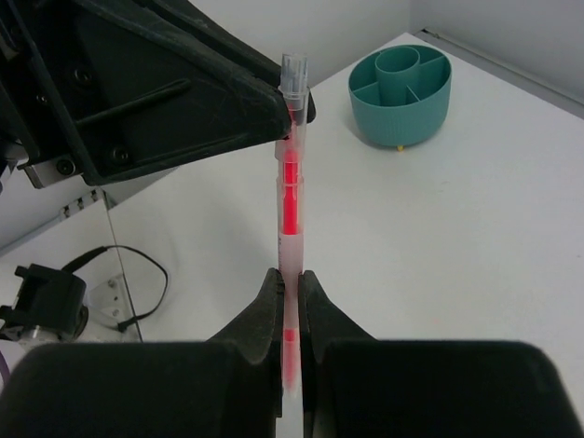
Distance of the point at (10, 16) relative to the point at (232, 46)? In mm, please.
73 mm.
Who's closer to the camera, the point at (373, 158) or the point at (10, 16)?
The point at (10, 16).
From the camera, how far is the point at (204, 335)? In mm, please.
482 mm.
Along the viewing direction, how far away is the point at (352, 239)? In mm, please.
506 mm.
What depth does the camera see the point at (88, 190) at? In mm, please.
726 mm.
Would you say the point at (426, 145) or the point at (232, 46) is farther from the camera?
The point at (426, 145).
In the actual world, the point at (426, 145) is how far from the point at (88, 190)? In mm, please.
636 mm.
